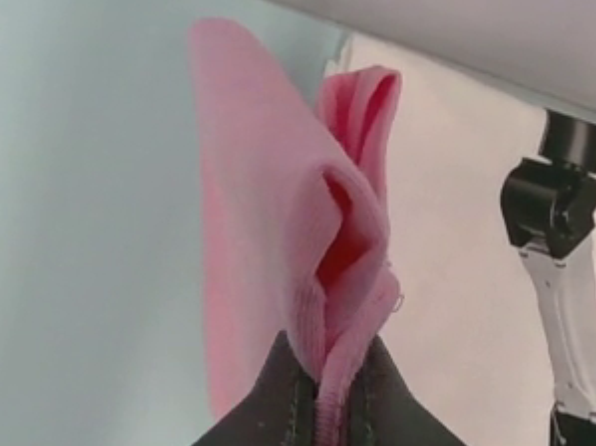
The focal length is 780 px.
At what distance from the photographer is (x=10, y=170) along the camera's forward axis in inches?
16.67

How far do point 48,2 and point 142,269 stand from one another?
157mm

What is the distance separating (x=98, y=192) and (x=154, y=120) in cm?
5.0

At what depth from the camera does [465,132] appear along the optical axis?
453 mm

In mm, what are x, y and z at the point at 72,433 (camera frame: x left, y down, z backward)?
(116, 109, -402)

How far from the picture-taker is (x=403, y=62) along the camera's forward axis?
454 mm

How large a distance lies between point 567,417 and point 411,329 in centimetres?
10.6

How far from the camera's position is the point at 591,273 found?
0.452 meters

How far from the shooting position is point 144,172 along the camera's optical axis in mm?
434

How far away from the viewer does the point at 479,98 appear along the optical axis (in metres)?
0.459

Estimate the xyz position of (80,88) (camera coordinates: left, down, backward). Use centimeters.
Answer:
(11.8, -7.3, -43.7)

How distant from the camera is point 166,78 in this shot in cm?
44.5

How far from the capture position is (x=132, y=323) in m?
0.417

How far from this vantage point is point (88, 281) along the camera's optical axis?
418 millimetres

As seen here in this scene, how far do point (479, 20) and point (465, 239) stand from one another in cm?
12.0

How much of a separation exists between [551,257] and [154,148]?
0.768 feet

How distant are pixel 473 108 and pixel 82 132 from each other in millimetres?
221

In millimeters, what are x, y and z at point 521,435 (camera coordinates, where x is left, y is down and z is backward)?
(-125, 119, -423)
